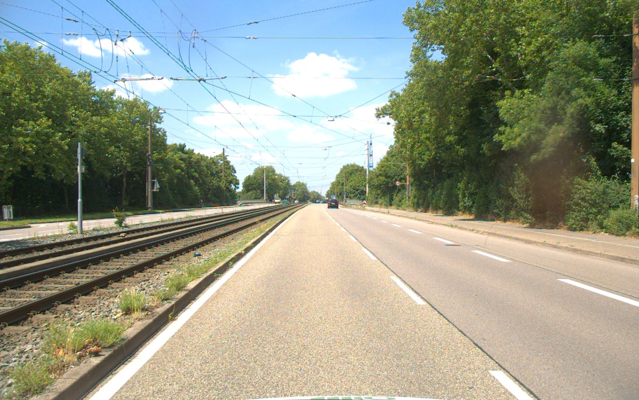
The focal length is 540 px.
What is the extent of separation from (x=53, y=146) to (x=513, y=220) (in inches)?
1518

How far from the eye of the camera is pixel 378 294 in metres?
8.64

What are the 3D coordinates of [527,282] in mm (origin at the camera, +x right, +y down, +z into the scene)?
(3884, 1576, 10324)

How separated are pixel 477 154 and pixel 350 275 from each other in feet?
90.5

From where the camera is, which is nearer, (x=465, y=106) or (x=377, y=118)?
(x=465, y=106)

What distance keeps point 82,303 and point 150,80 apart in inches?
548

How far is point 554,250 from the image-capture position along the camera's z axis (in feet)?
56.5

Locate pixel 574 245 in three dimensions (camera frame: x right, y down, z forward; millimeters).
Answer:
(8243, 1524, 17716)

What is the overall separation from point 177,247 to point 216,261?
636 cm

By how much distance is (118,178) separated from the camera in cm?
7492

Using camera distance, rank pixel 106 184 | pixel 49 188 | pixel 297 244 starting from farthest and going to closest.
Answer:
pixel 106 184
pixel 49 188
pixel 297 244

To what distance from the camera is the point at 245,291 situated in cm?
892

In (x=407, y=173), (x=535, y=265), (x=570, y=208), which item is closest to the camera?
(x=535, y=265)

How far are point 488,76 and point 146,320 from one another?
33964 millimetres

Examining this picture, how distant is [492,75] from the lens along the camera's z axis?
118 feet

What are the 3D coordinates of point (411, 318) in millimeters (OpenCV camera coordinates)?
(1125, 1500, 6960)

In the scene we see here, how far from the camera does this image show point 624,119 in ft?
75.0

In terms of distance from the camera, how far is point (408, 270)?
1171 centimetres

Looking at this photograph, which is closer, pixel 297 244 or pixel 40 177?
pixel 297 244

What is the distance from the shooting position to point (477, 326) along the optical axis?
6632mm

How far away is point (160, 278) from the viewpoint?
941 cm

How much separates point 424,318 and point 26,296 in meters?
6.42
